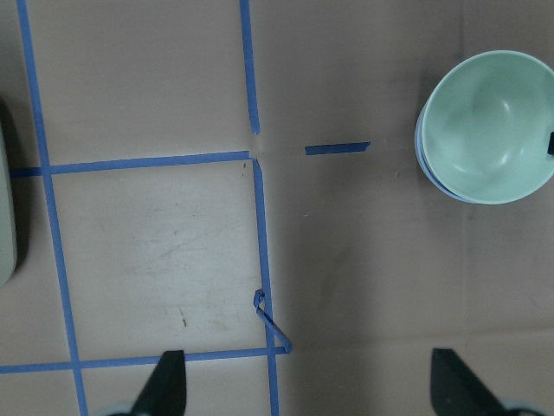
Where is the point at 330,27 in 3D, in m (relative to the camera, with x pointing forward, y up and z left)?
(0.436, 0.196, -0.054)

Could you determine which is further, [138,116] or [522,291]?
[522,291]

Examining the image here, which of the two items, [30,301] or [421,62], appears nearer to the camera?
[421,62]

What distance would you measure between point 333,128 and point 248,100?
0.10 m

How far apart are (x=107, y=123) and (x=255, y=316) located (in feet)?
0.92

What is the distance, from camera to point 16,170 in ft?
1.49

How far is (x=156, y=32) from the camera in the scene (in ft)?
1.43

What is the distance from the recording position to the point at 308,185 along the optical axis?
461mm

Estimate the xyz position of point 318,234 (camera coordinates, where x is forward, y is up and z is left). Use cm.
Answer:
(47.0, -3.2, -4.5)

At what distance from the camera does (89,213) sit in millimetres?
464

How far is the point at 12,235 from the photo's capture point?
1.465ft

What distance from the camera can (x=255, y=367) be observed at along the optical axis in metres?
0.49

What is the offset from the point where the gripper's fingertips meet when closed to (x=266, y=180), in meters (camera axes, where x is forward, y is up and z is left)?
(0.300, 0.089, 0.029)

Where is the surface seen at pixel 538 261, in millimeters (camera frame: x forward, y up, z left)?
(477, -64, -309)

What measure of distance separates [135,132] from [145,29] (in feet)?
0.36

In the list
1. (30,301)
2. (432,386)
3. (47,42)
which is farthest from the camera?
(30,301)

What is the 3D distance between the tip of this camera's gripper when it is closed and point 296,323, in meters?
0.34

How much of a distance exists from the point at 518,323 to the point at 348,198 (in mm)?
262

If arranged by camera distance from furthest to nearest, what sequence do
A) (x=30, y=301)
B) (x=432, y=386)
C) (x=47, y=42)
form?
(x=30, y=301)
(x=47, y=42)
(x=432, y=386)

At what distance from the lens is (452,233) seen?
18.57 inches

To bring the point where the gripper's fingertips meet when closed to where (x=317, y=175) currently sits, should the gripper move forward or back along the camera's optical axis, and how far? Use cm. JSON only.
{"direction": "forward", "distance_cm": 29.9}

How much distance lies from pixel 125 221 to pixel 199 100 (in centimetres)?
16.4

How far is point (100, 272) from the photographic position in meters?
0.47

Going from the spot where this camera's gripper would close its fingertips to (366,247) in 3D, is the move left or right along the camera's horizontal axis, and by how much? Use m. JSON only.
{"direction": "right", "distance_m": 0.089}

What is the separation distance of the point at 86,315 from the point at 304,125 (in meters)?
0.34

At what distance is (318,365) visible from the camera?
1.623 ft

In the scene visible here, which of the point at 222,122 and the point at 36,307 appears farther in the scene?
the point at 36,307
